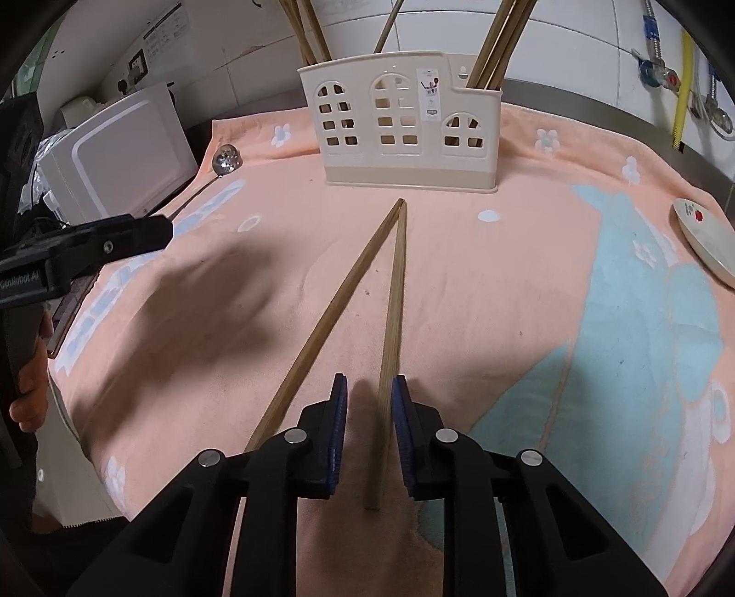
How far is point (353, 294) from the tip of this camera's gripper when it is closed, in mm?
70

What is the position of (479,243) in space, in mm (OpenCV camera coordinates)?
(86, -52, 198)

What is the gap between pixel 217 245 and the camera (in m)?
0.254

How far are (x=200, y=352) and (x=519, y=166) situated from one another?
394 mm

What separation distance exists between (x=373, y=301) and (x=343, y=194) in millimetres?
158

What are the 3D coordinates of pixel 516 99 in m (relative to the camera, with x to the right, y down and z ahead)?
(0.200, -0.284, 0.257)

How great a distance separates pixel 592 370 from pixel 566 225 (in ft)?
0.496

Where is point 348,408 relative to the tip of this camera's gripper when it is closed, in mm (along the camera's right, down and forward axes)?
(-10, 10, 3)

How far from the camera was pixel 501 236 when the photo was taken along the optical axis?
0.658 feet

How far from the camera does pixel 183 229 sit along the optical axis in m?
0.309

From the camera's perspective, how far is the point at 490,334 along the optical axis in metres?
0.147

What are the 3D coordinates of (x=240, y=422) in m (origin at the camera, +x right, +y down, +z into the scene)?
(-0.067, 0.059, 0.132)

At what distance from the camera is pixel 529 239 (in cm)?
19.5

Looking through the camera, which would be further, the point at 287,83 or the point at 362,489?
the point at 287,83

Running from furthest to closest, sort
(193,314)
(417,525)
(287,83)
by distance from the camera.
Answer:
(287,83) > (193,314) > (417,525)

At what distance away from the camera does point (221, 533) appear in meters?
0.047

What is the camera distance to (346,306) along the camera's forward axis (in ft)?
0.572

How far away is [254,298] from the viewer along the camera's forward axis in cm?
19.2

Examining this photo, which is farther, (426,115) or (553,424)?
(426,115)

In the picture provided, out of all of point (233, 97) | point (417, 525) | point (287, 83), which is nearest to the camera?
point (417, 525)

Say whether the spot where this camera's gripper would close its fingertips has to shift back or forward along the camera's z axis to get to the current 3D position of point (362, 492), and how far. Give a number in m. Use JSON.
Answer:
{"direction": "back", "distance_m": 0.025}

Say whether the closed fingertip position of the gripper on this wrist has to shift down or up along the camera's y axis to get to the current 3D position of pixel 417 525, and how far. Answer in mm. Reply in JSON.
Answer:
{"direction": "down", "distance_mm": 51}

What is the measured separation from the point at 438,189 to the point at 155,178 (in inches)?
19.77

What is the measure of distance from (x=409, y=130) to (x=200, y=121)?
1.762 ft

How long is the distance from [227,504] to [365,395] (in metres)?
0.088

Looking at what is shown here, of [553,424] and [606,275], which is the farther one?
[606,275]

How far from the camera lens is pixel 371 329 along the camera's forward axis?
0.161 m
